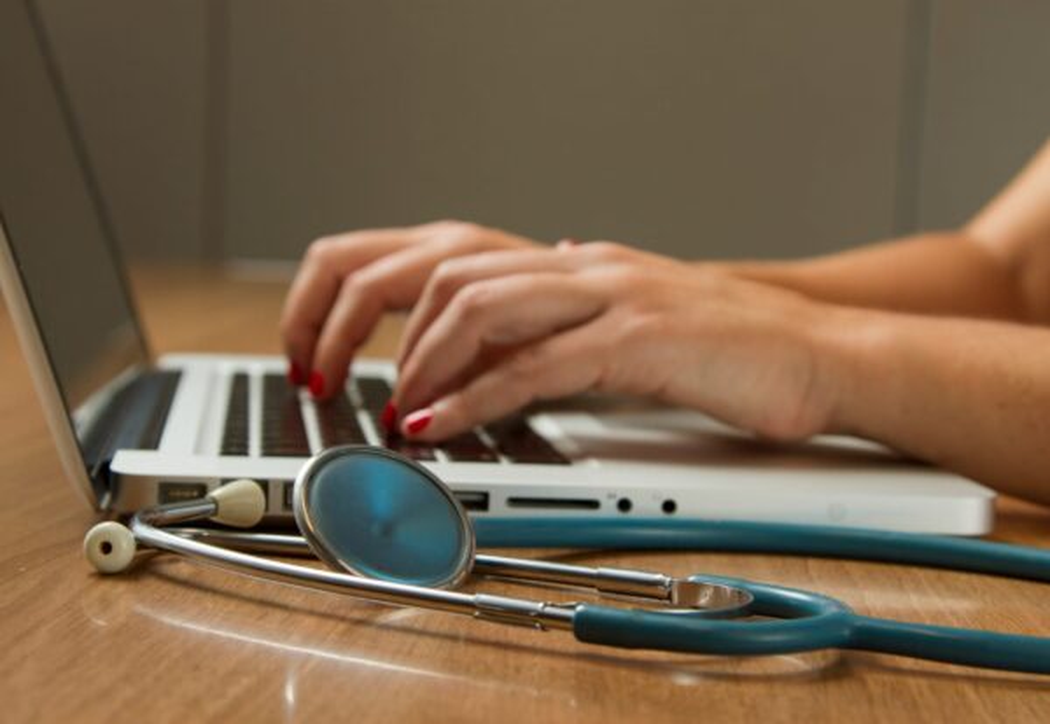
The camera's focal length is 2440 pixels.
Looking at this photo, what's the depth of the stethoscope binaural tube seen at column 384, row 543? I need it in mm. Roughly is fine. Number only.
595

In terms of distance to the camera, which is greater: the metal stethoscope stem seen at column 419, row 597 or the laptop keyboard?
laptop keyboard

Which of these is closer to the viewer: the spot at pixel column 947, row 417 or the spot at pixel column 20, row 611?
spot at pixel column 20, row 611

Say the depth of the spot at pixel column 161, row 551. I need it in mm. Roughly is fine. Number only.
618

